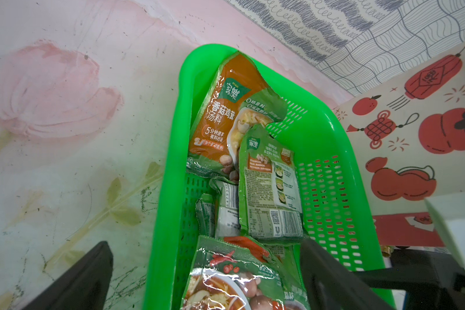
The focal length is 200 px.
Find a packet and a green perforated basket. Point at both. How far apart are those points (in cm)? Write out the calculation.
Packet: at (241, 102), depth ~ 26.2 cm
Green perforated basket: at (338, 221), depth ~ 25.5 cm
Offset in the image plane ~ 19.3 cm
Depth offset = 26.2 - 25.5 = 0.7 cm
Total distance = sqrt(offset in the image plane**2 + depth offset**2) = sqrt(19.3**2 + 0.7**2) = 19.3 cm
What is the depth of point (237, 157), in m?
0.254
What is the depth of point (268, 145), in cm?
28.8
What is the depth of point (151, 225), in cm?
20.7
